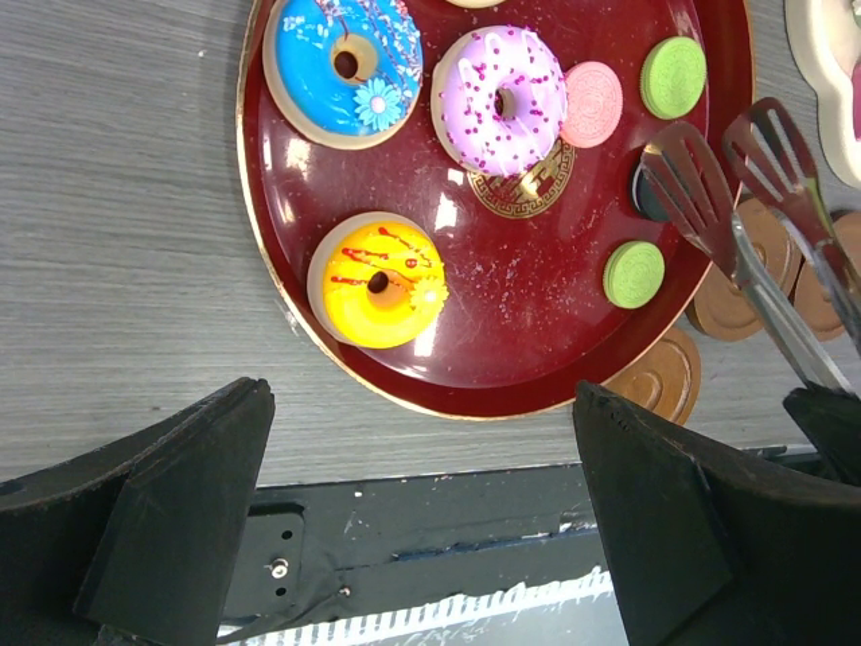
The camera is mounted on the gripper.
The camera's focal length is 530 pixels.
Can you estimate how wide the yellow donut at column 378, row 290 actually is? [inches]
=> 2.6 in
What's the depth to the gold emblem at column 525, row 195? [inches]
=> 11.8 in
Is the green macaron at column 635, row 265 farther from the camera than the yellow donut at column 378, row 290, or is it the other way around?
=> The green macaron
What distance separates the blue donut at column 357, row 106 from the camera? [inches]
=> 8.5 in
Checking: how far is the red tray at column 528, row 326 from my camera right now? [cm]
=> 32.9 cm
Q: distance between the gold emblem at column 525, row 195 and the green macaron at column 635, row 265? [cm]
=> 9.3 cm
